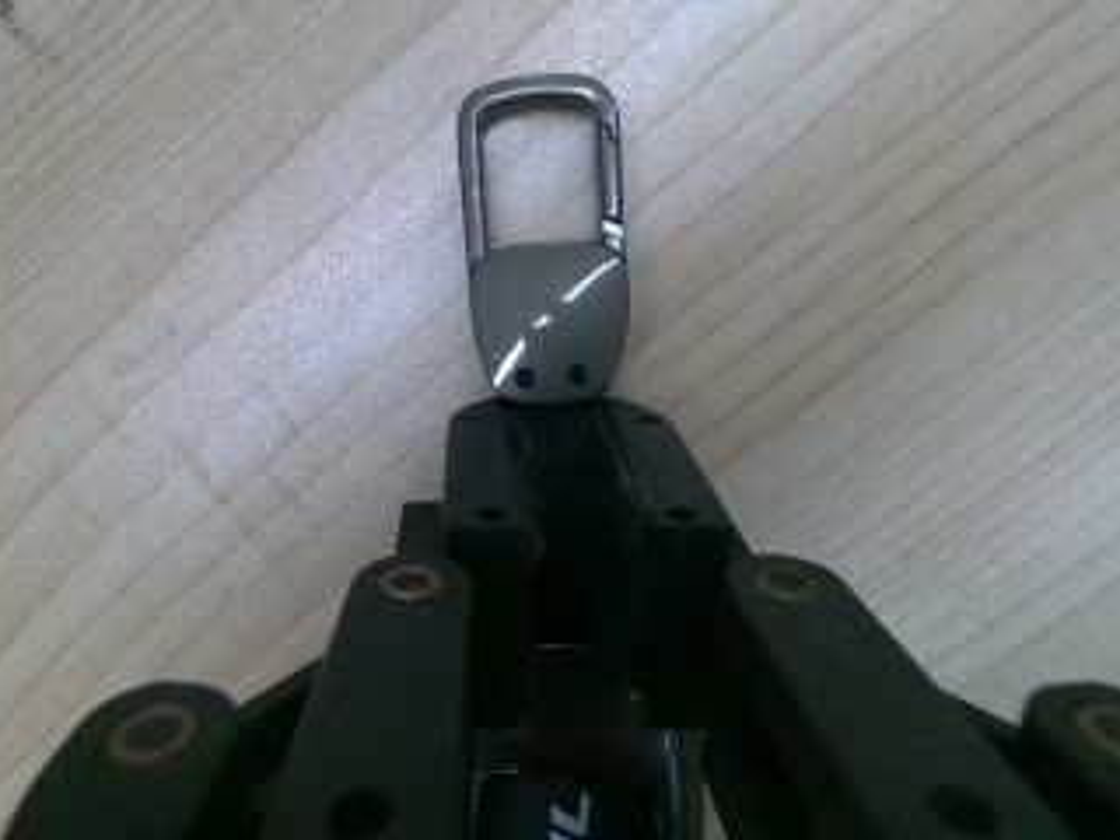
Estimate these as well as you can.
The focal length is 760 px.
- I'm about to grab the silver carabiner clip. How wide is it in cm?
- 2.1 cm
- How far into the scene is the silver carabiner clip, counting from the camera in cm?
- 8.3 cm
